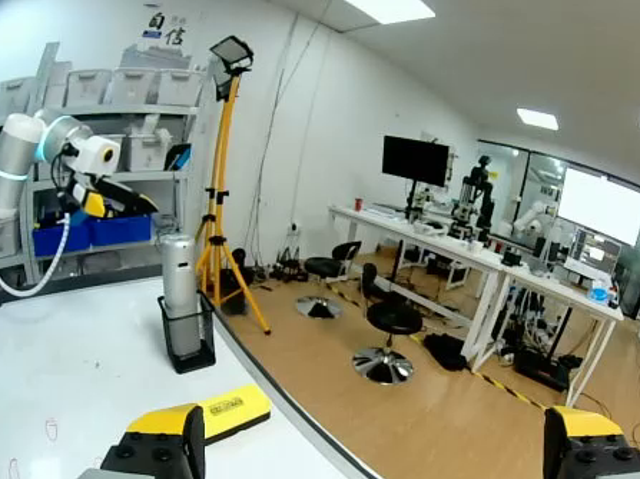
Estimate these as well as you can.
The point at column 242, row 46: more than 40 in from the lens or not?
yes
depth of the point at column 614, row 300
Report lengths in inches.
about 43 in
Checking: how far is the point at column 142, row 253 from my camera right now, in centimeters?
about 200 cm
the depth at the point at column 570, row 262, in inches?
about 56 in
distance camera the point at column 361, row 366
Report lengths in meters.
about 1.64 m
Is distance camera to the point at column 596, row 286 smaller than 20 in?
no
